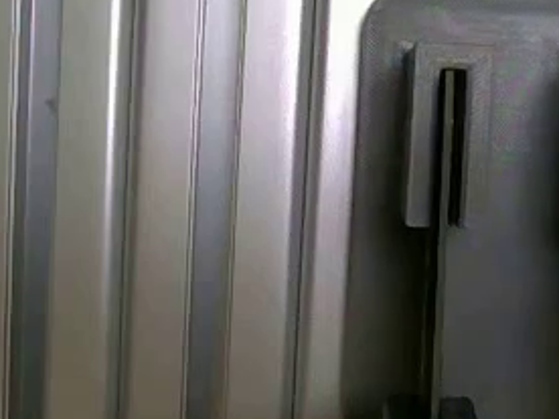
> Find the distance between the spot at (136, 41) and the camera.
0.181 metres
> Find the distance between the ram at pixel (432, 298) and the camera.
0.164 metres
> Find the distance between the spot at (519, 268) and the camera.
0.170 metres
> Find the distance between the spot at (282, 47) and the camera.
0.178 metres
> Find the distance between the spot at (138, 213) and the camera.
0.182 metres
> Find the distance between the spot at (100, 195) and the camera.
0.183 metres
